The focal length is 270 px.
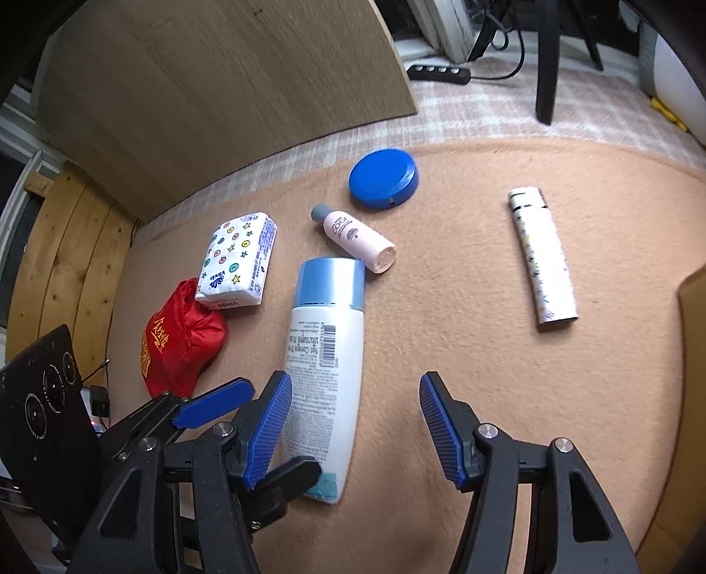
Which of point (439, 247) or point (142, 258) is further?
point (142, 258)

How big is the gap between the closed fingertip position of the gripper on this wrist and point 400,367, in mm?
31

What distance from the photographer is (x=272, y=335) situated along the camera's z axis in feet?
0.635

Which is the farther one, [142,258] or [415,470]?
[142,258]

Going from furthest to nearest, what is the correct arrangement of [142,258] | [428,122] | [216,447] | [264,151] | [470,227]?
[142,258] → [264,151] → [428,122] → [470,227] → [216,447]

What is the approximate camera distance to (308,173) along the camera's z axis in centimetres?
22.5

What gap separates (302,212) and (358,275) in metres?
0.097

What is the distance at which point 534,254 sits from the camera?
120 mm

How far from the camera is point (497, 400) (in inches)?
4.74

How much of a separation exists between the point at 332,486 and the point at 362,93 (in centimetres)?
29.3

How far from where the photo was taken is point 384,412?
145mm

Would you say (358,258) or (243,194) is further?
(243,194)

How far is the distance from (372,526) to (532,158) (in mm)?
264

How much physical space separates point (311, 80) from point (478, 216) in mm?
187

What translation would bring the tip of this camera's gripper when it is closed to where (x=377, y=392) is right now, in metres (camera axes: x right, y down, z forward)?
(0.012, 0.013, 0.020)

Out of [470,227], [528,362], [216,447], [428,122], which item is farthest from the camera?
[428,122]

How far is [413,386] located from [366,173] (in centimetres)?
14.6

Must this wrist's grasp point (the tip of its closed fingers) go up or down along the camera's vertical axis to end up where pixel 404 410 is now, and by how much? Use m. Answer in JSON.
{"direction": "down", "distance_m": 0.021}

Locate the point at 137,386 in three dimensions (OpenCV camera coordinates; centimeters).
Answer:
(-31.5, 11.6, 29.0)

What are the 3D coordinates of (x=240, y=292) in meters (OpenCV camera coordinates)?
(-0.079, -0.009, 0.177)

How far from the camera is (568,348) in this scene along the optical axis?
109 mm

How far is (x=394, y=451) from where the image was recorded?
5.35 inches

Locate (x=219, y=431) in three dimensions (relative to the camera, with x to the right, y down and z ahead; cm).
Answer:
(-4.3, 4.0, 7.3)

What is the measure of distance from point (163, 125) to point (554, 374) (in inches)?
17.47

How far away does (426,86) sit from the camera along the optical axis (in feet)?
0.667

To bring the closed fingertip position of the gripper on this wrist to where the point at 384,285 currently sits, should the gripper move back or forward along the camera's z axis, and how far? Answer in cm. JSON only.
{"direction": "forward", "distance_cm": 3.6}

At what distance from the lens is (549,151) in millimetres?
134
